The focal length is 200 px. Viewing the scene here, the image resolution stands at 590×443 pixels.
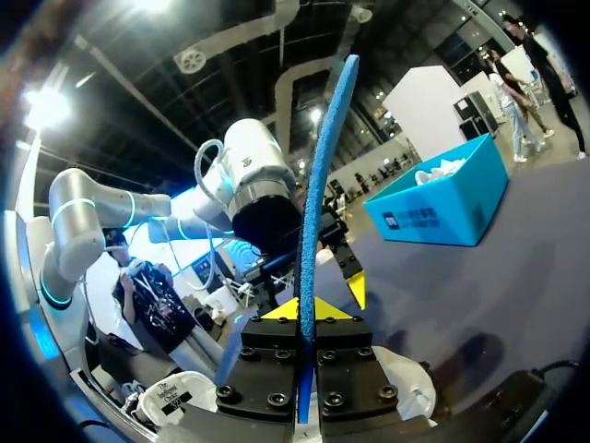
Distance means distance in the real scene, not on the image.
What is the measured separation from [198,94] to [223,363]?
5.463 m

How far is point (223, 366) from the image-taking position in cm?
39.6

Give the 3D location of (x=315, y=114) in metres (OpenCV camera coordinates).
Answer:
(0.313, -4.419, 6.760)

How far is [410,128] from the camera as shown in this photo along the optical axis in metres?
4.858

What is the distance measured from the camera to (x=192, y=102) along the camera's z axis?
357.7 centimetres

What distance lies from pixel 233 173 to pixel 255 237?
132 mm

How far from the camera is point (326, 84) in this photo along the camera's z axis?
5409 mm

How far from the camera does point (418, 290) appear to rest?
0.947 ft

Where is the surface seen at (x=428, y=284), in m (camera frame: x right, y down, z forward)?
(0.211, 0.101, 0.282)

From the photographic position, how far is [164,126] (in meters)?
3.565

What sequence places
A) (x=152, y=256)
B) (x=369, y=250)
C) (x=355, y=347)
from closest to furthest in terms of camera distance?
(x=355, y=347) < (x=369, y=250) < (x=152, y=256)

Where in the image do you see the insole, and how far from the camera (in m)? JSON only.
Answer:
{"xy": [317, 184], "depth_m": 0.083}

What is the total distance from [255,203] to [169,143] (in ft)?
19.816

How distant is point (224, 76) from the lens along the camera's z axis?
344.0cm

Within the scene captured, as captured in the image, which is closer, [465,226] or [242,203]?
[242,203]

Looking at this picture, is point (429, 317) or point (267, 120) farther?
point (267, 120)

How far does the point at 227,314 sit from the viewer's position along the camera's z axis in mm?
3750

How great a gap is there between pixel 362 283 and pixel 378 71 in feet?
24.284
